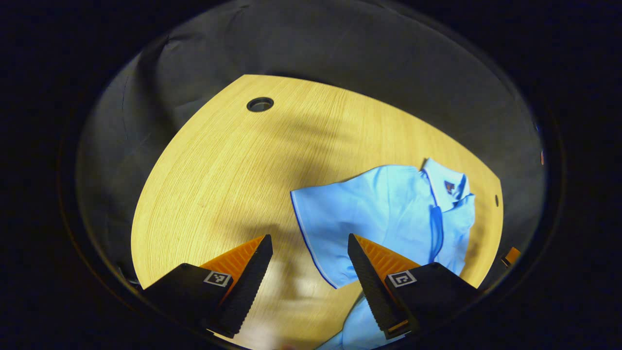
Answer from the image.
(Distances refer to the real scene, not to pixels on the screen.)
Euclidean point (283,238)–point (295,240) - 0.6 inches
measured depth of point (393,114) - 11.6 inches
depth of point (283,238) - 6.9 inches
